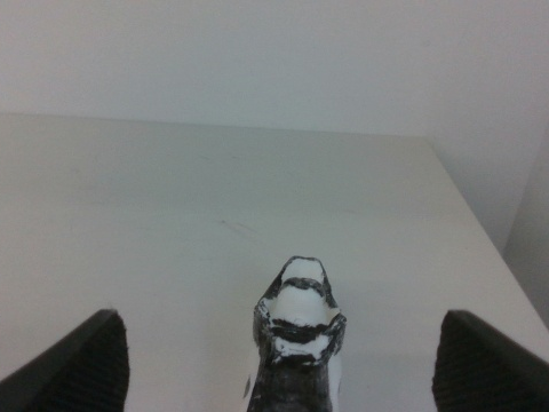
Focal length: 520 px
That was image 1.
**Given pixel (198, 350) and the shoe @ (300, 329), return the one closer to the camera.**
shoe @ (300, 329)

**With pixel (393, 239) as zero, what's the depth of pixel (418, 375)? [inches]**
-5.2

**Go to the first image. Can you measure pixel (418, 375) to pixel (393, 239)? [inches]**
6.0

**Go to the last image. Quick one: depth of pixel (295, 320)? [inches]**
9.7

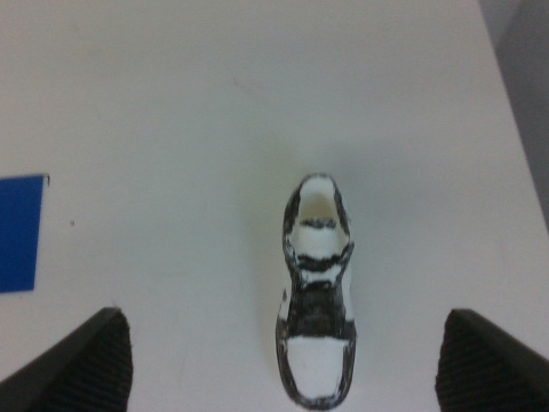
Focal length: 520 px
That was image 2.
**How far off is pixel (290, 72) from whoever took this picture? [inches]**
18.1

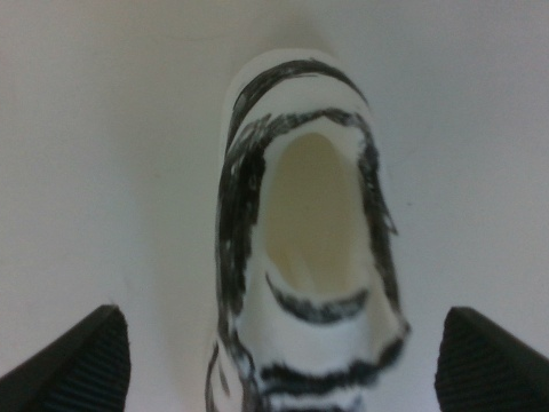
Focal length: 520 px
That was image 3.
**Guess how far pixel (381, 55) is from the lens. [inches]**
6.9

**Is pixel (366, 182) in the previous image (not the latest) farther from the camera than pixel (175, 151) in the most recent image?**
yes

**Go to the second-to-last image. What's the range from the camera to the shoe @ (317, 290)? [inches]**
12.7

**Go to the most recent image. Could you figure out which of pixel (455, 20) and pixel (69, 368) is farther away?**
pixel (455, 20)

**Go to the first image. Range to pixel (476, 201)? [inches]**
27.3

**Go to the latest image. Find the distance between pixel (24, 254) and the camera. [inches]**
6.8

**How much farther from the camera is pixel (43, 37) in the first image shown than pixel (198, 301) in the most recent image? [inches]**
15.3

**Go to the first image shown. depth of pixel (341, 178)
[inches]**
21.5

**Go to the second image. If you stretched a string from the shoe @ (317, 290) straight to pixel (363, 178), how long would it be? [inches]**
5.0

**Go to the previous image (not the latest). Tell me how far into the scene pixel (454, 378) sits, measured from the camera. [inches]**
4.4

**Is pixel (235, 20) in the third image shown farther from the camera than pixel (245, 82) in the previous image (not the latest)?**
no

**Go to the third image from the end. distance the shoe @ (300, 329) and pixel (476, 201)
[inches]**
20.4

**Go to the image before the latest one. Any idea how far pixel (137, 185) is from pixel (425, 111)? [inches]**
9.7

